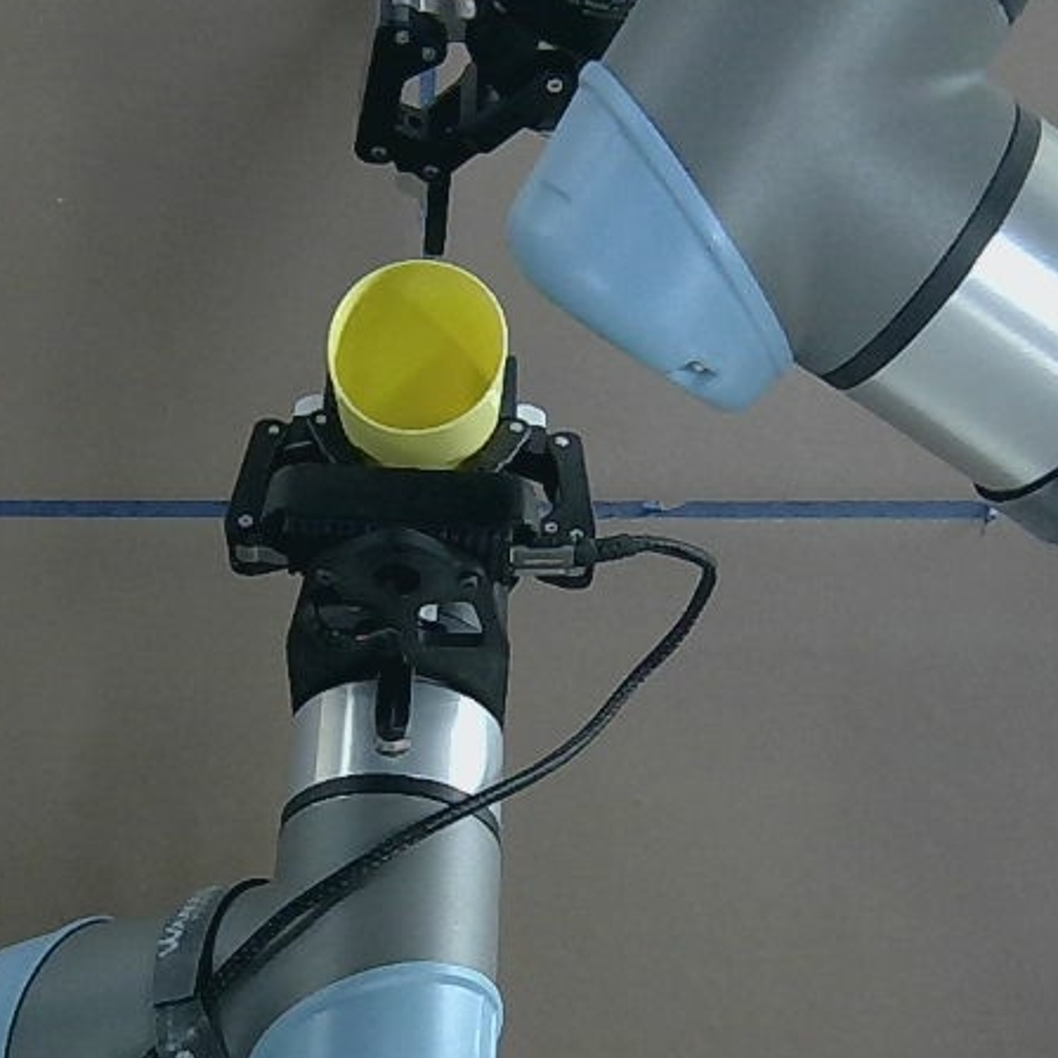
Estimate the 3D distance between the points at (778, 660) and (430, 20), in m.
0.43
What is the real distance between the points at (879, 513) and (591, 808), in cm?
23.3
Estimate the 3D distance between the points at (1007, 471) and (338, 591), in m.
0.22
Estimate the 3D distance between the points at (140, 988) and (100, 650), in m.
0.37
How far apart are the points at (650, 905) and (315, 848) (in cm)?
33.1
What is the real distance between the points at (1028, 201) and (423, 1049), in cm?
28.0
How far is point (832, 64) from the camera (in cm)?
34.7
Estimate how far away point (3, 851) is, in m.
0.83
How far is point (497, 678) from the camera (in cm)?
56.6
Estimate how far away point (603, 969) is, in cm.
80.9
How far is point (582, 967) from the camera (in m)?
0.81
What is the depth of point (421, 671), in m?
0.55
